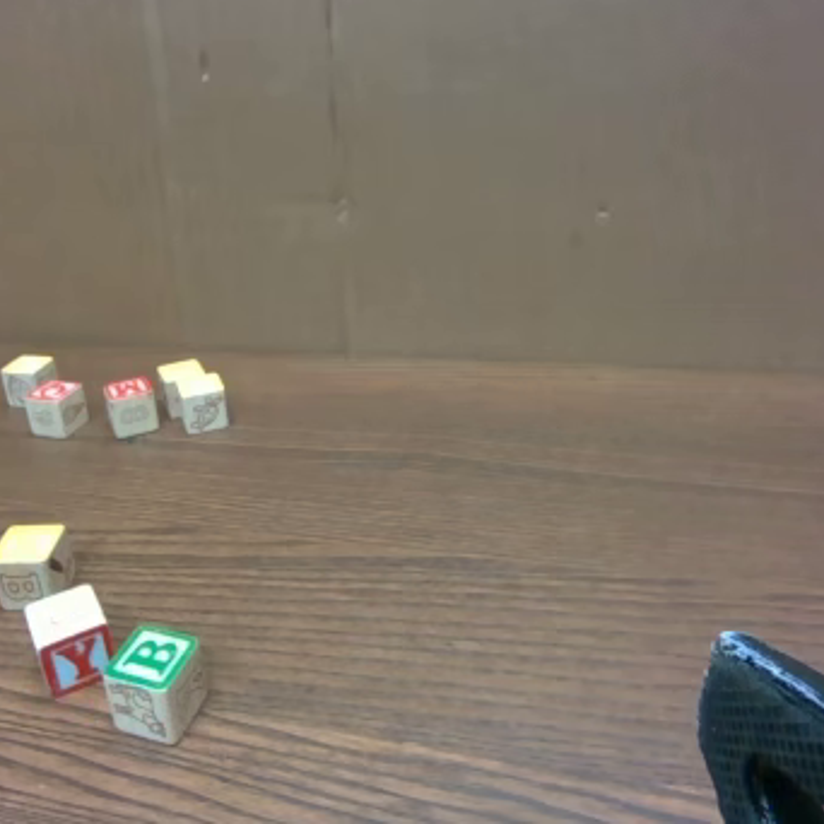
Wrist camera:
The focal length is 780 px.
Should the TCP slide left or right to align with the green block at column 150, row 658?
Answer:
left
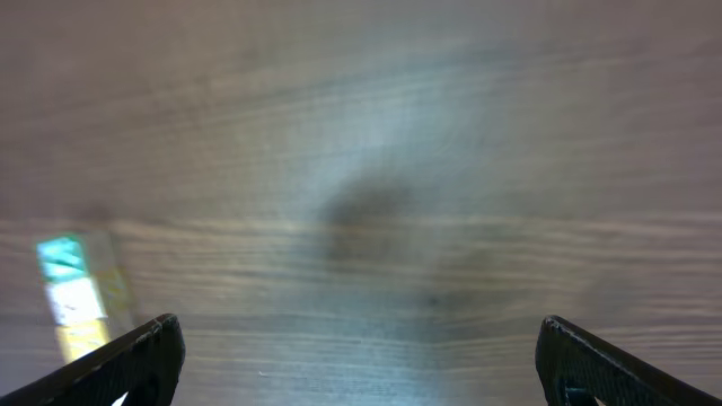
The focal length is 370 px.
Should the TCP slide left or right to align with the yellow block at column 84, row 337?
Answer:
left
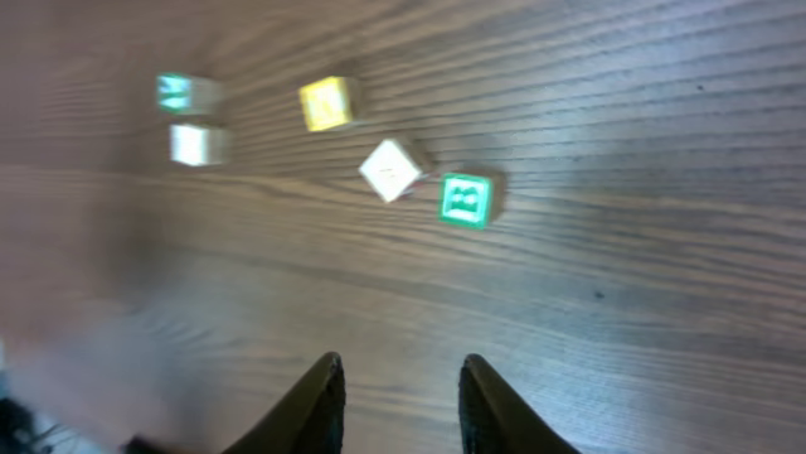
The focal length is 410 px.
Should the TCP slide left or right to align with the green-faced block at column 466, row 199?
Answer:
right
